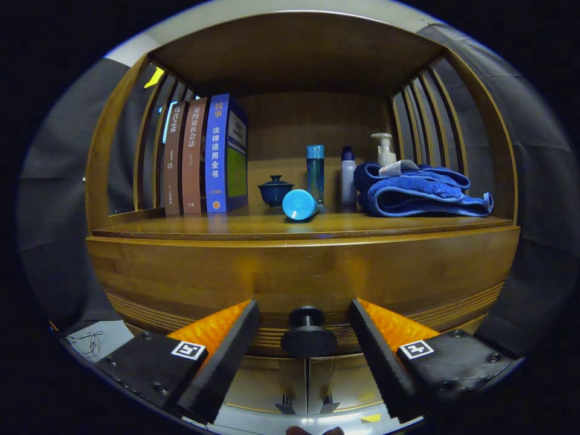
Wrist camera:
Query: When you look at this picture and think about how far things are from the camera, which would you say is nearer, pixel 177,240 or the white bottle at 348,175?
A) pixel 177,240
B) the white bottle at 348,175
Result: A) pixel 177,240
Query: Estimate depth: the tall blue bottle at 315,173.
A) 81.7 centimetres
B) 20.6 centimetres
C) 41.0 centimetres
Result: C) 41.0 centimetres
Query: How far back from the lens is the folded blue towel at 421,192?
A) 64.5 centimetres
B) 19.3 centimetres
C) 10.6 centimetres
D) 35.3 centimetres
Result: B) 19.3 centimetres
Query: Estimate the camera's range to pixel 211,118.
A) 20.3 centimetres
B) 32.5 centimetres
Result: B) 32.5 centimetres
